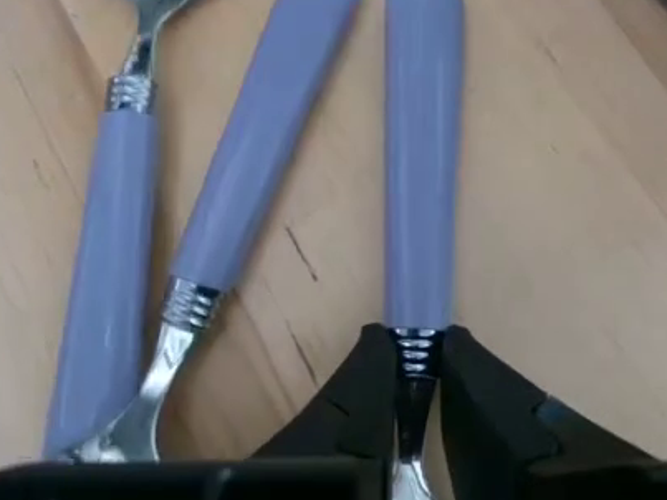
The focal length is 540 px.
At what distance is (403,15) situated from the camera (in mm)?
113

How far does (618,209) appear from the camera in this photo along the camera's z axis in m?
0.108

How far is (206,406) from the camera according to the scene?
0.107 m

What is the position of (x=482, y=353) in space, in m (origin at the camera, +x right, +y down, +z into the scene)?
(0.026, 0.018, 0.090)

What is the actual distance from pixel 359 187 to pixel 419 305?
0.029 metres

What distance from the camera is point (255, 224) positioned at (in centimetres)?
11.0

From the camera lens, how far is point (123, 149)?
113 millimetres

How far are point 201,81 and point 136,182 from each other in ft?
0.090

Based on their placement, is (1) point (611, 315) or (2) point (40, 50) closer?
(1) point (611, 315)

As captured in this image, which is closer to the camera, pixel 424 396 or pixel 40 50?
pixel 424 396

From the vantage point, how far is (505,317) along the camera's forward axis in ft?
0.348

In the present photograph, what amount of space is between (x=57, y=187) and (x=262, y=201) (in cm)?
4.7

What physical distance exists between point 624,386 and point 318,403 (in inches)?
2.62

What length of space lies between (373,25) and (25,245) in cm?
8.9

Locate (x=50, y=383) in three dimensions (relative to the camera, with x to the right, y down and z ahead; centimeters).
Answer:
(-5.7, 2.7, 11.2)

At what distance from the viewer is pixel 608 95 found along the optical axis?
4.45 inches

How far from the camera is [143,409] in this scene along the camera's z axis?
102mm

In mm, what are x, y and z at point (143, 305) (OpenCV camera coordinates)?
(-38, 11, 110)

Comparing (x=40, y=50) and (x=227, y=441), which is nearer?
(x=227, y=441)

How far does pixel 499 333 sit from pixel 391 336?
2.3cm

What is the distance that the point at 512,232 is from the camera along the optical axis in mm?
109
